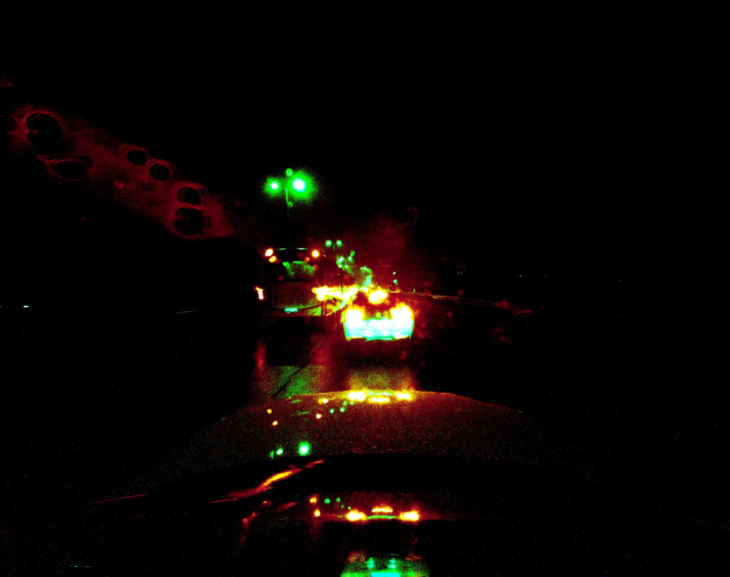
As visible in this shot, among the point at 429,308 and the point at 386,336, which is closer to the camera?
the point at 386,336

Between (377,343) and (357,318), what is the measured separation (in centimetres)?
94

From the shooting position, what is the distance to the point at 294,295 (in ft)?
34.9

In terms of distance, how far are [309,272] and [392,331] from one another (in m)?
5.47

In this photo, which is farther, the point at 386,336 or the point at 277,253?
the point at 277,253

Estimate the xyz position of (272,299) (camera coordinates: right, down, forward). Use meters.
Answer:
(-3.81, 0.48, 10.62)

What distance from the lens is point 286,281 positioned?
419 inches

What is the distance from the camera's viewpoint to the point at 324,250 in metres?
10.9

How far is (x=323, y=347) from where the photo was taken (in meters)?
7.10

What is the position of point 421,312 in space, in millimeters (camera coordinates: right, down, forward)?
(3158, 1534, 16668)

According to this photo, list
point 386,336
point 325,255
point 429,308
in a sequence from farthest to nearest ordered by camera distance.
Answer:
point 429,308 > point 325,255 > point 386,336

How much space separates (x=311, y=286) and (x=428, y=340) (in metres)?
5.08

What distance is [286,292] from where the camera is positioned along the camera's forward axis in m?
10.6

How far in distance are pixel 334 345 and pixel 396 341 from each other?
187 cm

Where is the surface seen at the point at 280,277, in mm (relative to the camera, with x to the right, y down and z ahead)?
(-3505, -374, 10635)

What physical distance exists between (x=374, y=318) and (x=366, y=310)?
28cm

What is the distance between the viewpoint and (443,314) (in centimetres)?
1491

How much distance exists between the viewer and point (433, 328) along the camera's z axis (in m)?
10.0

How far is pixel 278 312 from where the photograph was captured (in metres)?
10.6

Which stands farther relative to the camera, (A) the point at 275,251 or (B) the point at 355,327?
(A) the point at 275,251

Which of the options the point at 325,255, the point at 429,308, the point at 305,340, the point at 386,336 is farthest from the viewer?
the point at 429,308

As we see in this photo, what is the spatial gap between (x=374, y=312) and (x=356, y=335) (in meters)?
0.68

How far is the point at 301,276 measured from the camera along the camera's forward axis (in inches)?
419
